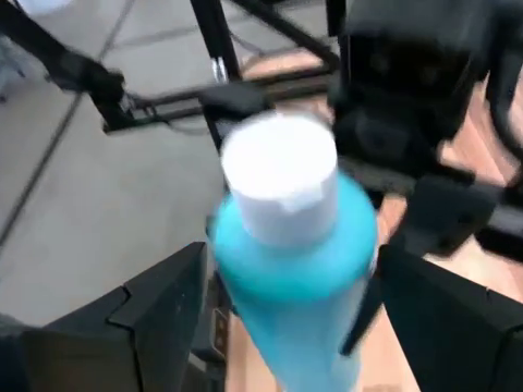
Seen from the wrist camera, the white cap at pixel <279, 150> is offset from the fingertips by 0.6 centimeters to the left.
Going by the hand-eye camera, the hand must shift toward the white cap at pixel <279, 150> up.
